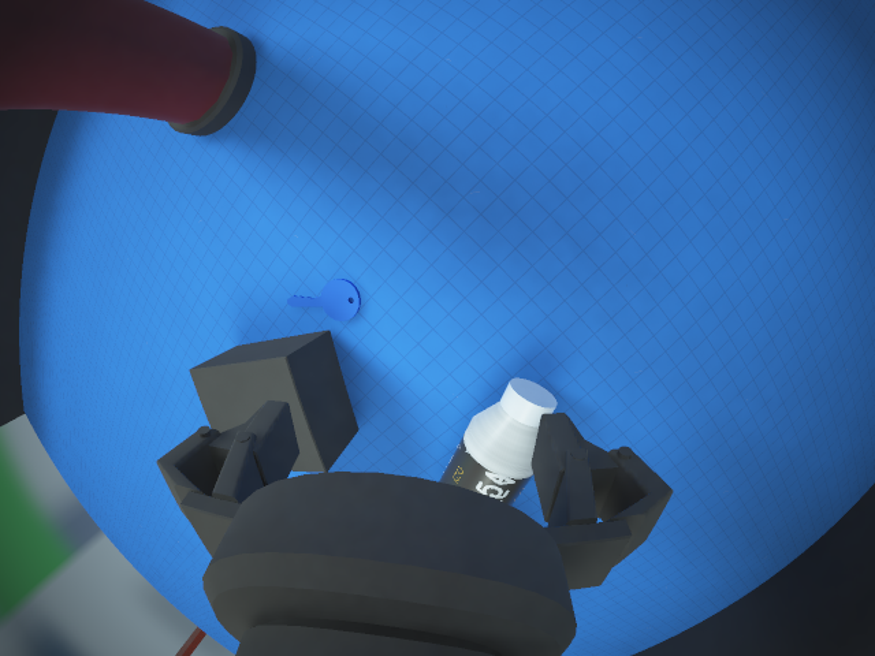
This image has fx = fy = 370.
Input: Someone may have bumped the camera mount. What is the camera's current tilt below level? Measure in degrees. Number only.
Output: 71
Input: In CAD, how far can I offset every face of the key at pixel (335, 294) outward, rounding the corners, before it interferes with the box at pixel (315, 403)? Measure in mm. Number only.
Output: 9
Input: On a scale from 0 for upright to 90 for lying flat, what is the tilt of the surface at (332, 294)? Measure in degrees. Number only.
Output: 90
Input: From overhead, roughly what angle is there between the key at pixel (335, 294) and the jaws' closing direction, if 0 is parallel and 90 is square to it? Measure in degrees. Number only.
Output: 20
